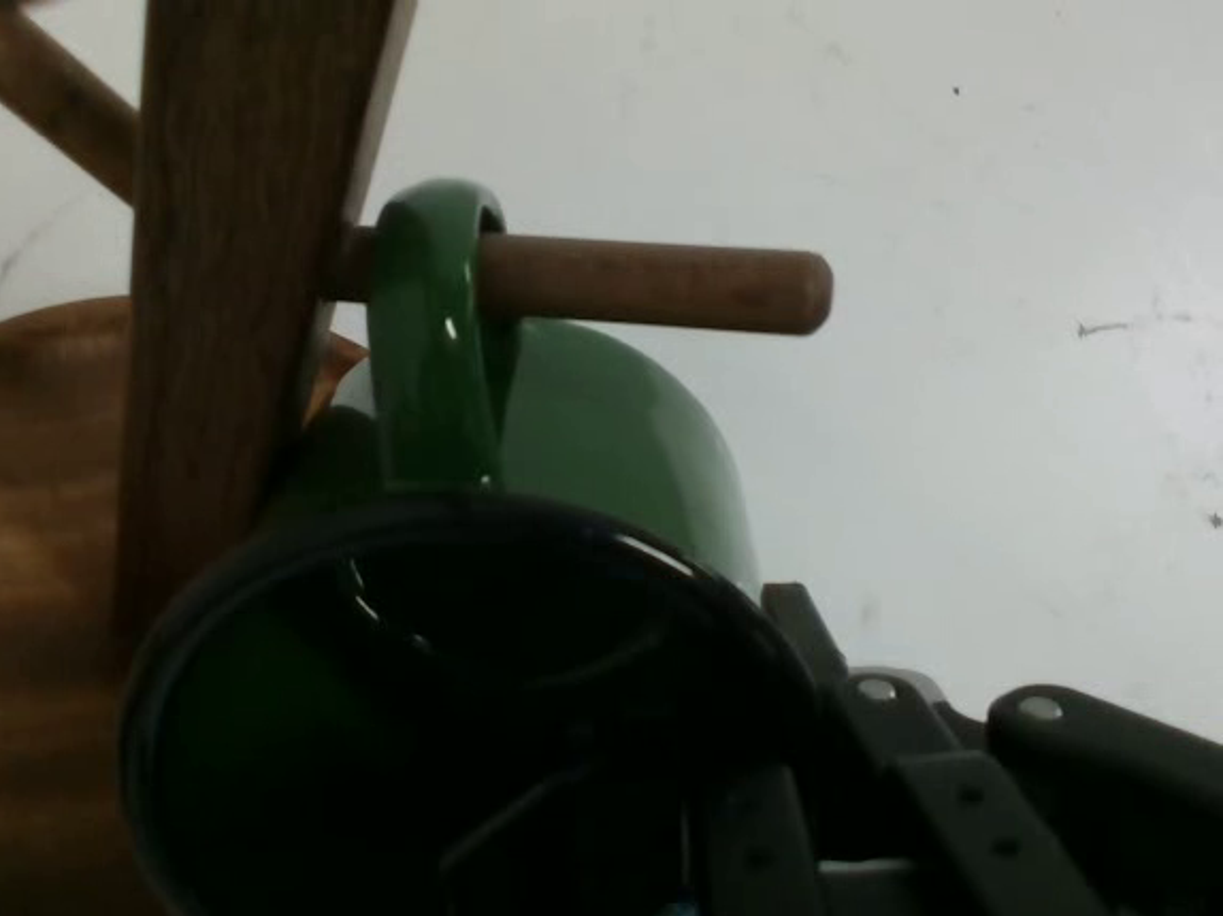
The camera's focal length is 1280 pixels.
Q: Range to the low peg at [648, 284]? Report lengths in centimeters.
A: Roughly 14.3 cm.
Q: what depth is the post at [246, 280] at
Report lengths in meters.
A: Close to 0.134 m.
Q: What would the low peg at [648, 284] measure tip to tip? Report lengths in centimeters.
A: Probably 4.0 cm.
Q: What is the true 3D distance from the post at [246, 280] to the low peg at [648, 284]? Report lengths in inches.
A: roughly 1.7 in
